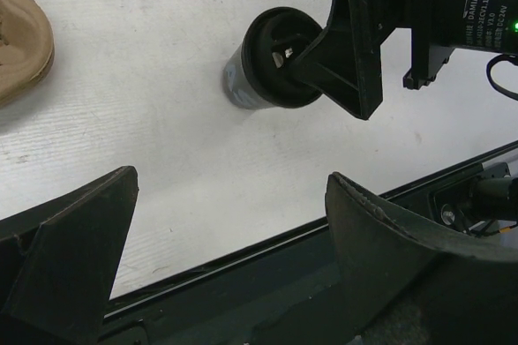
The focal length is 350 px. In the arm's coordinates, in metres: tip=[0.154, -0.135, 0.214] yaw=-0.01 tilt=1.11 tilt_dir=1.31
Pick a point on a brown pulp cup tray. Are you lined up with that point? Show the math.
Brown pulp cup tray: pixel (7, 36)
Going straight down, the gripper lands at: (144, 187)
Offset right in the picture ≈ -0.120 m
Offset up in the picture ≈ 0.116 m
Picture right, in the arm's axes = (cos(yaw), sin(yaw)) = (cos(-0.01), sin(-0.01)) = (1.000, -0.010)
Picture up, in the arm's axes = (-sin(yaw), cos(yaw)) = (0.010, 1.000)
Move = offset right × picture right + offset up × picture up = -0.120 × (1.000, -0.010) + 0.116 × (0.010, 1.000) = (-0.119, 0.117) m
New position = tip + move = (0.154, -0.135) + (-0.119, 0.117) = (0.035, -0.018) m
Distance to move = √((-0.119)² + 0.117²) = 0.167 m
Lined up (within 0.02 m)? 0.167 ≥ 0.02, so no
